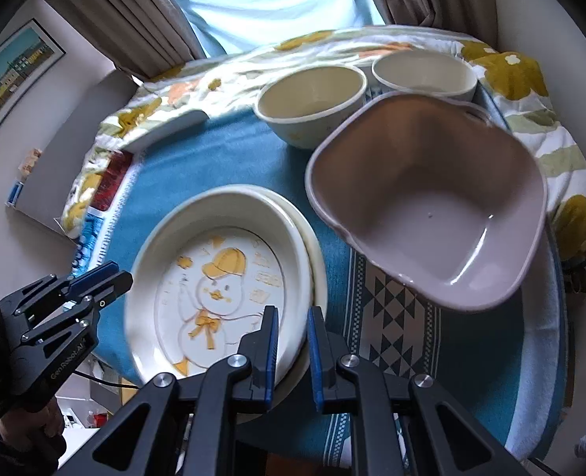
* **point (149, 222) z-depth (inches):** 11.8
* **depth to point (366, 387) (inches):** 2.5
* **point (213, 92) z-depth (inches):** 32.4
* **point (183, 315) camera distance (inches):** 7.1
* **farther from viewpoint point (296, 156) vs point (214, 310):** point (296, 156)
* **point (343, 157) camera range (inches):** 6.4
* **straight-line distance point (343, 157) to point (366, 387) (inches):** 5.7
